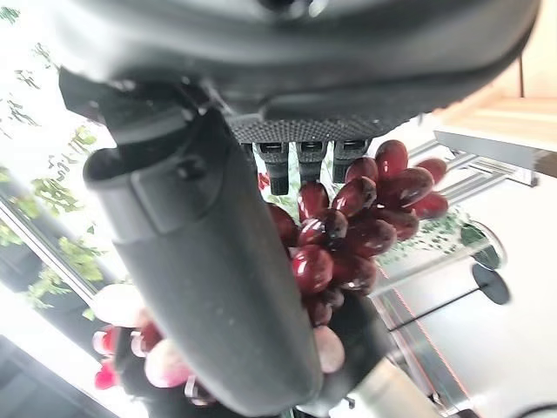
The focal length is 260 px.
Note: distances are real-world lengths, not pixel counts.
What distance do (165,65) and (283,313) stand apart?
6.5 centimetres

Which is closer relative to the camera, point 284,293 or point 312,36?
point 312,36

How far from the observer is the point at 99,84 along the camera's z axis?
0.049m

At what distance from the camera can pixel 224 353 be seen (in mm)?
69

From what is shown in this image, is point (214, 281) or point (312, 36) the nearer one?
point (312, 36)

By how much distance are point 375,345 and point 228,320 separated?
4.98 inches

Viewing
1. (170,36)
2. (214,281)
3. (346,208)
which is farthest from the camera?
(346,208)

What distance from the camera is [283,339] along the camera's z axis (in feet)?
0.251

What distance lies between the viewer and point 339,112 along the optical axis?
6.1 cm

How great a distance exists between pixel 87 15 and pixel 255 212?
46mm

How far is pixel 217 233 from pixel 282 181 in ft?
0.373

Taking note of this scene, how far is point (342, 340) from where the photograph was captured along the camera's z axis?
156 millimetres

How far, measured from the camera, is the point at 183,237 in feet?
0.182

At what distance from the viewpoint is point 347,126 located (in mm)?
77

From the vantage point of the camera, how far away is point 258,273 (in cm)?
6.6

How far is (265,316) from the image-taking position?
2.78 inches

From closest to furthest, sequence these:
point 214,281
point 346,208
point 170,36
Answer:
point 170,36
point 214,281
point 346,208

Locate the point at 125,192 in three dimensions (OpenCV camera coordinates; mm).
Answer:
(-29, -5, 51)

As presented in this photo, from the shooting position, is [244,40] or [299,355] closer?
[244,40]

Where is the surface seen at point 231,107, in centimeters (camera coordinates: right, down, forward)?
(-1.0, -2.4, 5.7)

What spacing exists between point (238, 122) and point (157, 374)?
0.395 ft

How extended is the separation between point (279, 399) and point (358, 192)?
0.314 feet

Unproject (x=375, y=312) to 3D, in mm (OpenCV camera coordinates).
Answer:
(62, 59, 166)
